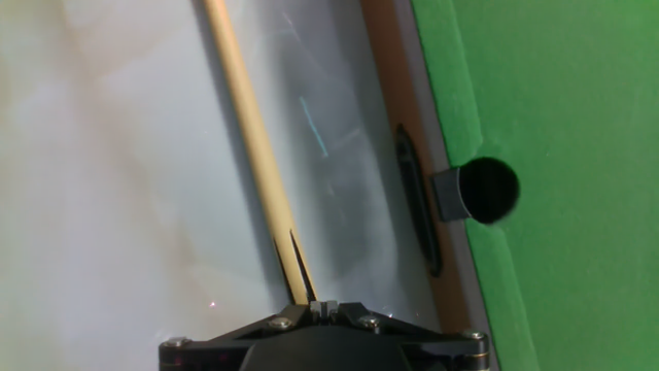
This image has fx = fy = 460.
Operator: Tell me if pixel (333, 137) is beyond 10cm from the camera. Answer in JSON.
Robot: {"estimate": true}
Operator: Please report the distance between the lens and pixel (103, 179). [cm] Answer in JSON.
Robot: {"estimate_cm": 28.1}
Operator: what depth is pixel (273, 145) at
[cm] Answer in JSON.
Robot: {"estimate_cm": 28.6}
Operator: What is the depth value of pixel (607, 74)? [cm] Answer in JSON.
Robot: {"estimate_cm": 24.0}
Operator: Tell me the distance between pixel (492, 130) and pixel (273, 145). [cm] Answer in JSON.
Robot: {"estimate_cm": 12.8}
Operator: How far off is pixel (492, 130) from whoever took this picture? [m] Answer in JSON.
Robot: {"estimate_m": 0.237}
